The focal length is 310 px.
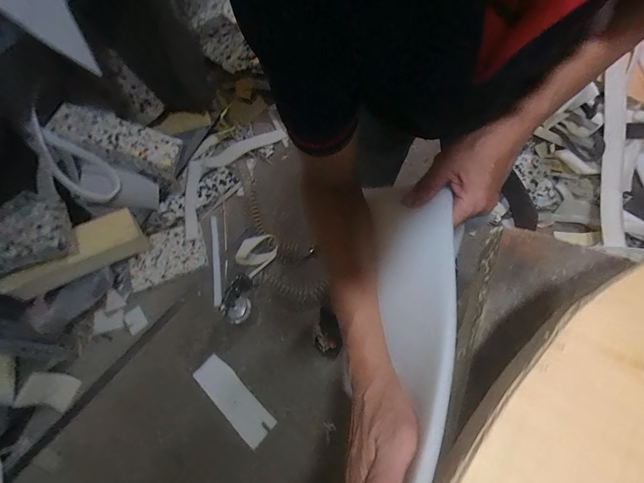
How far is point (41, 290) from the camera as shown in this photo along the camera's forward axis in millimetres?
1038

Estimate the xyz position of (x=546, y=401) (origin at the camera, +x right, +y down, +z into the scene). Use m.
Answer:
(0.162, 0.115, 0.220)

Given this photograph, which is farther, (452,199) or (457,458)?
(452,199)

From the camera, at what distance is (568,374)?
22.6cm

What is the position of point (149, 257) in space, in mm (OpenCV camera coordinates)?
(-720, 67, 1275)

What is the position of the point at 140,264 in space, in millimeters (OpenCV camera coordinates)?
(-750, 93, 1264)

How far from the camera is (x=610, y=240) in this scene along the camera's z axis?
101.6cm

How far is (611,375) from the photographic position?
22.3 cm

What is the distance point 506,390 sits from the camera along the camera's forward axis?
230mm

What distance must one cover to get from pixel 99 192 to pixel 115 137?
0.238 meters

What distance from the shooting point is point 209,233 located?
133.3 centimetres

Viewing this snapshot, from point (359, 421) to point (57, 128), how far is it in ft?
4.652

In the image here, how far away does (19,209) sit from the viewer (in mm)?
1027

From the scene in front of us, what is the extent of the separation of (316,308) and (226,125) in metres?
1.092

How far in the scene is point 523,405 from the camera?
0.219 meters

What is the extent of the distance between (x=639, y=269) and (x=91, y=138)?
60.33 inches

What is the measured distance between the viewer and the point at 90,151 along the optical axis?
115.9 cm

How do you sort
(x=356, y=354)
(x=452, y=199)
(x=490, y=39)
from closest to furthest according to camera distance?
(x=490, y=39) → (x=356, y=354) → (x=452, y=199)

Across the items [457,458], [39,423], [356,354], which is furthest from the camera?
[39,423]

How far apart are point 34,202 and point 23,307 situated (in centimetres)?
35.6

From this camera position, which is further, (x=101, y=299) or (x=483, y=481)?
(x=101, y=299)

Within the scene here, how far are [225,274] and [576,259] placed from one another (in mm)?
1128
